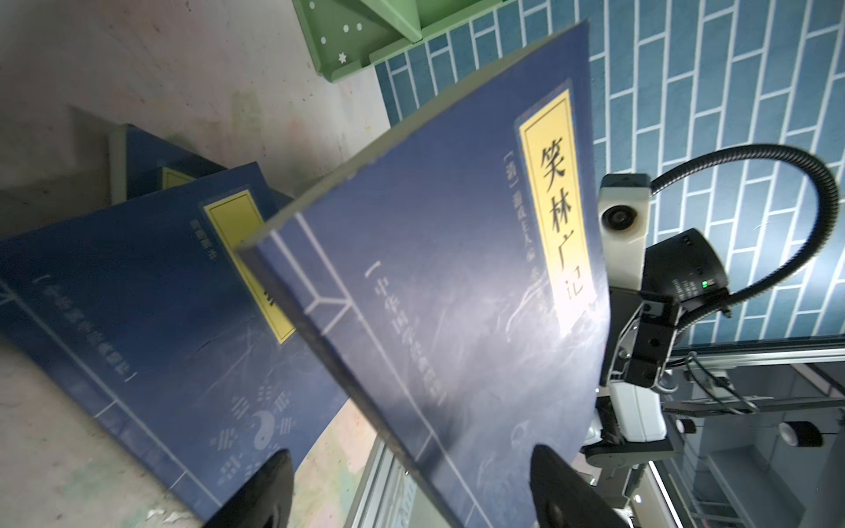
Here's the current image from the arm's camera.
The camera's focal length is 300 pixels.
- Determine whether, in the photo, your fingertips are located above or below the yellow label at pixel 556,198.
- below
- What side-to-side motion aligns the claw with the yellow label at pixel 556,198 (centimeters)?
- 6.0 cm right
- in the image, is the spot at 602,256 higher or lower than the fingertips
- higher
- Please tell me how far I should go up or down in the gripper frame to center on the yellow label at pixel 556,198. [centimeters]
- 6.4 cm up
